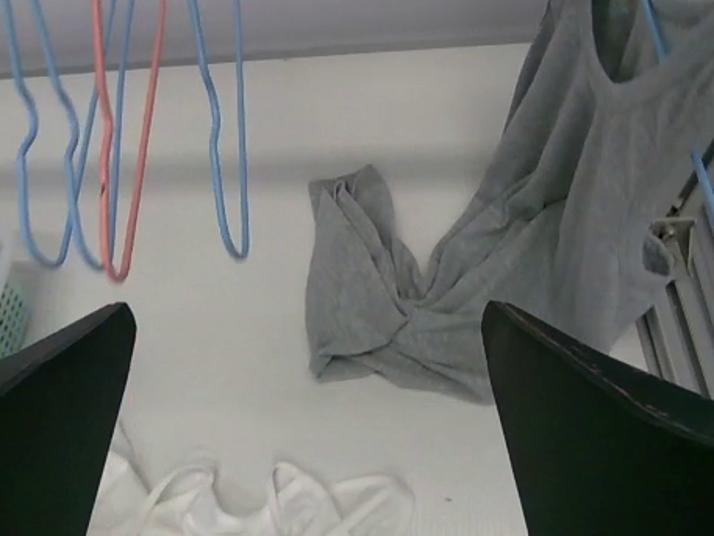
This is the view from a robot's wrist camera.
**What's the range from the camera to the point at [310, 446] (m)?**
0.521 m

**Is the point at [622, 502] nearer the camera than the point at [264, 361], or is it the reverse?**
the point at [622, 502]

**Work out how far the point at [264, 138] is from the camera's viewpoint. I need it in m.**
0.699 m

